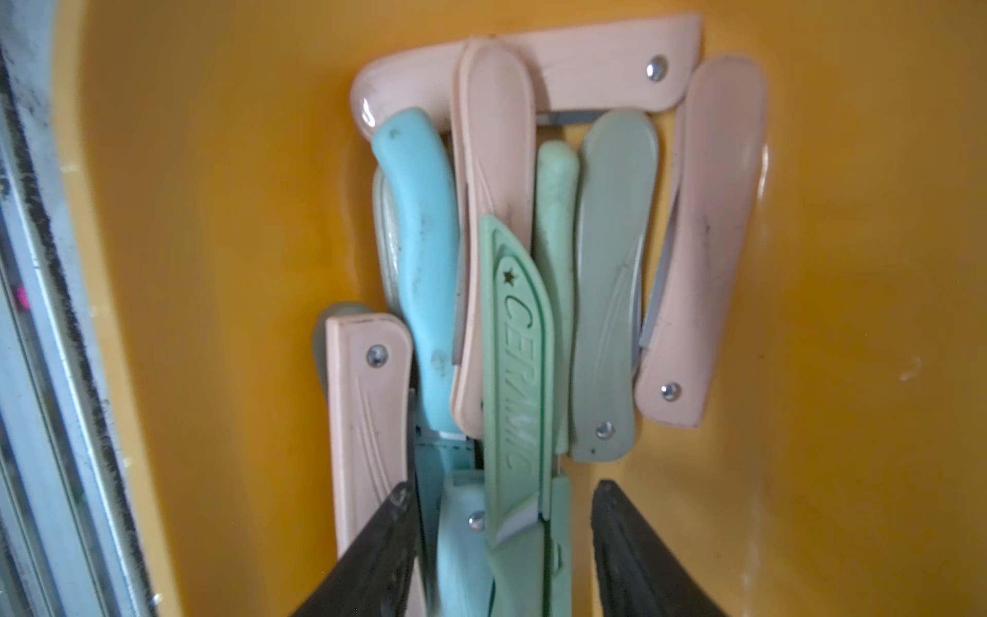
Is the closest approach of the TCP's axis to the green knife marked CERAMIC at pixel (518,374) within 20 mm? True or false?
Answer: false
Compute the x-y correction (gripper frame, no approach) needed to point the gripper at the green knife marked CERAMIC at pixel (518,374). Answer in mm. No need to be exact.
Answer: 5 mm right; 30 mm up
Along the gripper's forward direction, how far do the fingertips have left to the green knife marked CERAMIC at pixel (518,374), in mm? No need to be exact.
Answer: 14 mm
